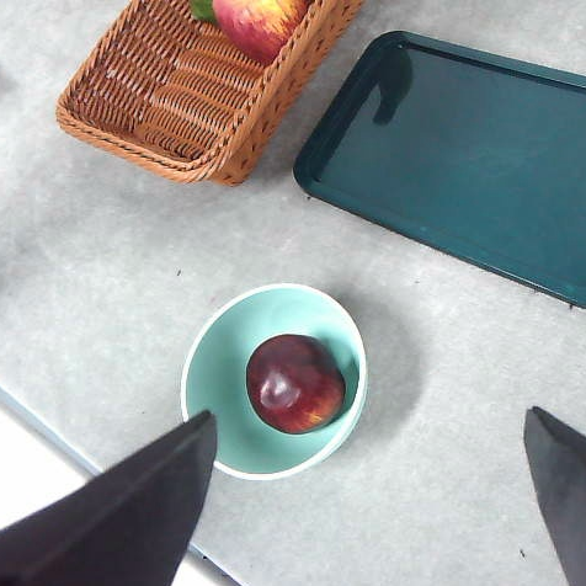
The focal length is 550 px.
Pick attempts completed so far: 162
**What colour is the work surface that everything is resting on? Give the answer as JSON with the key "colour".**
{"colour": "grey"}

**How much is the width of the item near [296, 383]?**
2.2 inches

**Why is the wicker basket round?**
The wicker basket isn't round; it's rectangular.

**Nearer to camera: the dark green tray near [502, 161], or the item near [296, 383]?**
the item near [296, 383]

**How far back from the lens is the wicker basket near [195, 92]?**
19.9 inches

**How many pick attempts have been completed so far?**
162 pick attempts

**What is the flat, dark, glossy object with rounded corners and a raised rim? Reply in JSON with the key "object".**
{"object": "tray"}

